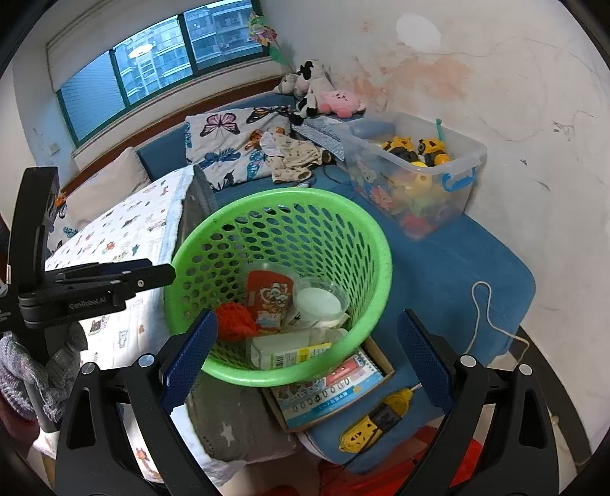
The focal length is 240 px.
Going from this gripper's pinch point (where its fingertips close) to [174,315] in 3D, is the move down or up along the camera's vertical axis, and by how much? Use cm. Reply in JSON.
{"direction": "down", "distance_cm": 4.0}

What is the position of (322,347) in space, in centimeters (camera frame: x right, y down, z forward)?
(2.2, 14.3, 31.1)

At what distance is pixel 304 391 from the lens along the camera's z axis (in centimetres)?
36.0

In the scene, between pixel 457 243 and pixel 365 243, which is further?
pixel 457 243

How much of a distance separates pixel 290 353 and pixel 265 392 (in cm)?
14.6

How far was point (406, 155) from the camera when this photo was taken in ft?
1.808

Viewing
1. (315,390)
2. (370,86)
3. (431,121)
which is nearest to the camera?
(315,390)

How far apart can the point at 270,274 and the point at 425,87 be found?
2.531 feet

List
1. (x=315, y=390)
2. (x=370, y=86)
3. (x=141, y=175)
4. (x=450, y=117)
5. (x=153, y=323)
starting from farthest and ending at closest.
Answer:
(x=141, y=175), (x=370, y=86), (x=450, y=117), (x=315, y=390), (x=153, y=323)

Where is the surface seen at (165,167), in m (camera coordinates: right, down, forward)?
(-0.826, -0.459, 1.135)

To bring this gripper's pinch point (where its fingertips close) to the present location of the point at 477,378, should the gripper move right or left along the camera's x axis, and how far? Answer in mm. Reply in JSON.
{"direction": "right", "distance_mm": 56}

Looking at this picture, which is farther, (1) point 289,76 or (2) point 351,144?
(1) point 289,76

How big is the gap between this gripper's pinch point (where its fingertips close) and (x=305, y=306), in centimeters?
24.5

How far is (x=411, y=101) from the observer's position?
2.232 ft

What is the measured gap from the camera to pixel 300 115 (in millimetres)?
1127

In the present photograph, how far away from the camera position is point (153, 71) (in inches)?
49.91

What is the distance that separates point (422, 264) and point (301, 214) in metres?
0.383

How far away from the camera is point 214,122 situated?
1.051 meters

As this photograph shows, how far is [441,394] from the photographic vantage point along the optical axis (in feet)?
0.199

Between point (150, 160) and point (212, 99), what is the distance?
0.594 meters

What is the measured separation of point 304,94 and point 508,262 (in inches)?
48.62

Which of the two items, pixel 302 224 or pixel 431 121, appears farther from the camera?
pixel 431 121

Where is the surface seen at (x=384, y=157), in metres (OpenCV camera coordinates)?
(0.190, -0.218, 0.523)

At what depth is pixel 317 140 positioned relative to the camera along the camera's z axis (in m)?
1.051

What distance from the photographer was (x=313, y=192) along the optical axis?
0.327 m

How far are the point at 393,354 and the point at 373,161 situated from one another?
20.02 inches

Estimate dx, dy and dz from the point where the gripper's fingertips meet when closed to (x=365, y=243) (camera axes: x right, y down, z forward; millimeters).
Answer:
(70, -40, 149)
